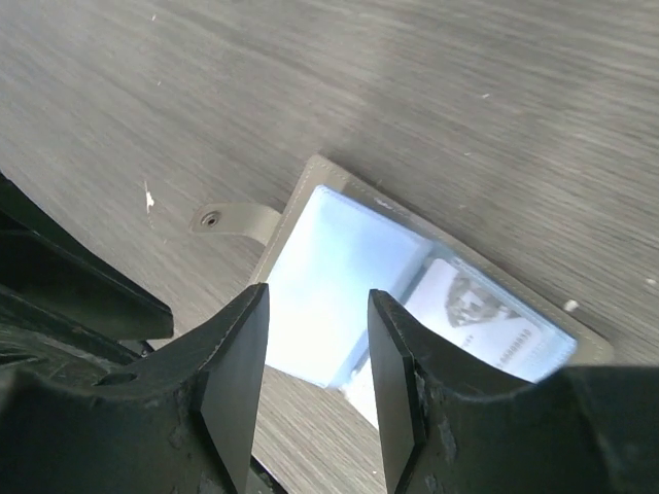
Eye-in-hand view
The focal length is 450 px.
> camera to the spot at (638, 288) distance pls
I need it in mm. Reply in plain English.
In camera coordinates, the spot at (638, 288) has a depth of 170 millimetres.
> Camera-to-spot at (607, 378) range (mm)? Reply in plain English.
Looking through the camera, the spot at (607, 378) is about 34 millimetres away.
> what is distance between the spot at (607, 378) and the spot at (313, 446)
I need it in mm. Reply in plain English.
Going straight from the spot at (607, 378) to the spot at (313, 446) covers 252 millimetres.
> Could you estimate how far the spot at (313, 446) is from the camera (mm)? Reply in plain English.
The distance between the lens and the spot at (313, 446) is 260 millimetres.
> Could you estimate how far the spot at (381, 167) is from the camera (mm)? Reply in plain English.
The spot at (381, 167) is at a depth of 224 millimetres.
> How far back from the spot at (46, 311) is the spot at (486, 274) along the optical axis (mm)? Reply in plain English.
The depth offset of the spot at (486, 274) relative to the spot at (46, 311) is 65 millimetres.
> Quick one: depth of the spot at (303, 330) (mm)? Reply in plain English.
The image puts the spot at (303, 330) at a depth of 217 millimetres.
